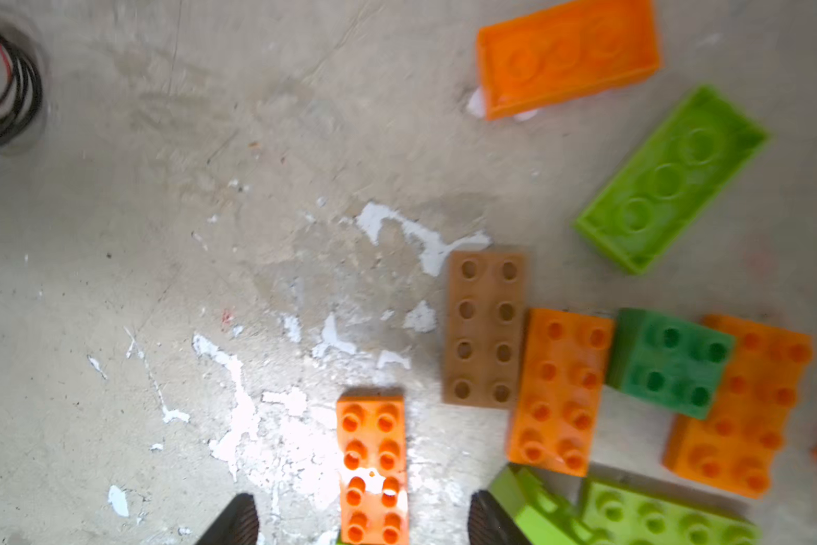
The horizontal direction the dark green brick near (672, 359) must move in the image to reach the brown brick near (483, 329) is left.
The side of the image the dark green brick near (672, 359) must move toward to reach the orange brick near (371, 469) is the left.
In image terms, the vertical direction the orange brick near (371, 469) must move to reach the dark green brick near (672, 359) is up.
In this shot, the vertical image direction of the brown brick near (483, 329) with respect to the orange brick near (371, 469) is up.
